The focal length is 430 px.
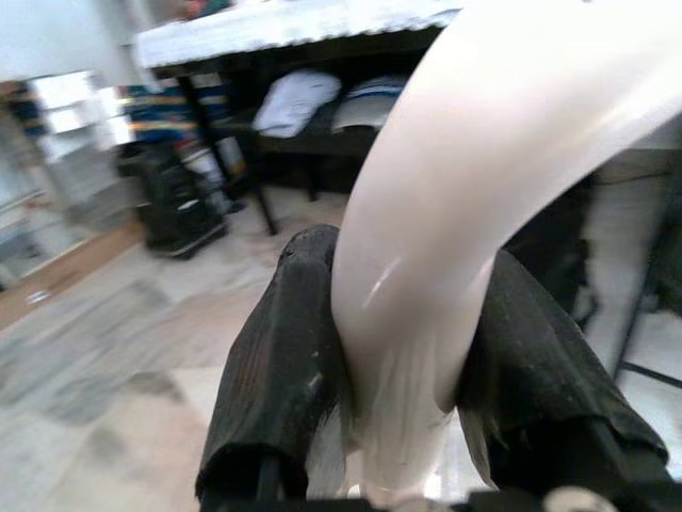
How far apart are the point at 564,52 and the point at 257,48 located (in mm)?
1284

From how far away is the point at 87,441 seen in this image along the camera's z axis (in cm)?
102.0

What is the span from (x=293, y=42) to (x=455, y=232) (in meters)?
1.184

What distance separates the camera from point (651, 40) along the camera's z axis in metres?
0.062

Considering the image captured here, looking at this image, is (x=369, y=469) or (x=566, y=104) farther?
(x=369, y=469)

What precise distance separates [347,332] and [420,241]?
0.022 meters

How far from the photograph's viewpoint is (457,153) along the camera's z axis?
7.1cm

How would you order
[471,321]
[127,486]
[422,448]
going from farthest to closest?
[127,486]
[422,448]
[471,321]

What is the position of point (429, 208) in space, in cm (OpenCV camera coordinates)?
(1.5, -0.7, 7.5)

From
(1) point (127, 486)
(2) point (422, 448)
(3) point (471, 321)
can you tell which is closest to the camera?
(3) point (471, 321)

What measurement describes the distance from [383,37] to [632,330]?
78.5 cm

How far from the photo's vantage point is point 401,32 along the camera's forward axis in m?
0.964

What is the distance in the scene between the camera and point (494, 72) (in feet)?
0.222

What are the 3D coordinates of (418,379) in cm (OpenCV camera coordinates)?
(1.2, 1.9, 6.5)

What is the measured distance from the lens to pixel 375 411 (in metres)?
0.071

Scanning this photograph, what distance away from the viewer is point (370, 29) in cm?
99.1

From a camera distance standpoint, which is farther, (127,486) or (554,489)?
(127,486)

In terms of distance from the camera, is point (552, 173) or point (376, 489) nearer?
point (552, 173)

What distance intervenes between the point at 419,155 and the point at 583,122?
2.5cm

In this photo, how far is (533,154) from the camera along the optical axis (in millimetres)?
68

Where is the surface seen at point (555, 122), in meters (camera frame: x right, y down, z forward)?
(0.033, -0.019, 0.065)

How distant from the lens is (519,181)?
70 millimetres

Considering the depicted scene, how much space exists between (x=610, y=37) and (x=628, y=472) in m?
0.065
